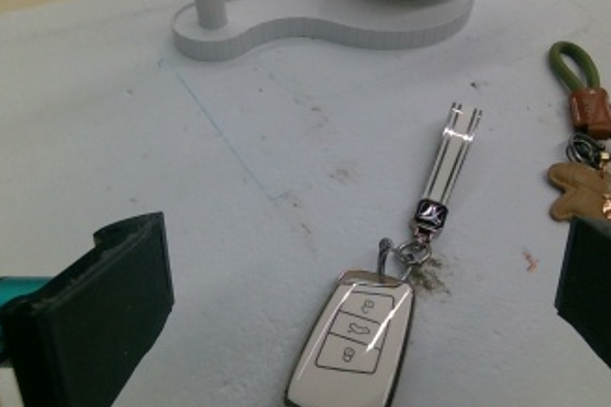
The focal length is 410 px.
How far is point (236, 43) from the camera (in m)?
0.280
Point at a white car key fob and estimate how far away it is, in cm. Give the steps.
Pixel: (344, 379)
Endpoints: (309, 339), (400, 366)
Apparent size = sqrt((400 - 309)**2 + (366 - 339)**2) = 95 px
Physical size ~ 3.7 cm
Depth = focal length * physical size / apparent size = 410 * 3.7 / 95 = 16.0 cm
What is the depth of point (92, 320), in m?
0.065
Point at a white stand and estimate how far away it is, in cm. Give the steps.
Pixel: (339, 14)
Endpoints: (174, 22), (466, 22)
Apparent size = 466 - 174 = 292 px
Physical size ~ 21.9 cm
Depth = focal length * physical size / apparent size = 410 * 21.9 / 292 = 30.8 cm
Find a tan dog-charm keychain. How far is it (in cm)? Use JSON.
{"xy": [580, 176], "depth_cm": 22.8}
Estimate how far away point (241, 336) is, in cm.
17.4
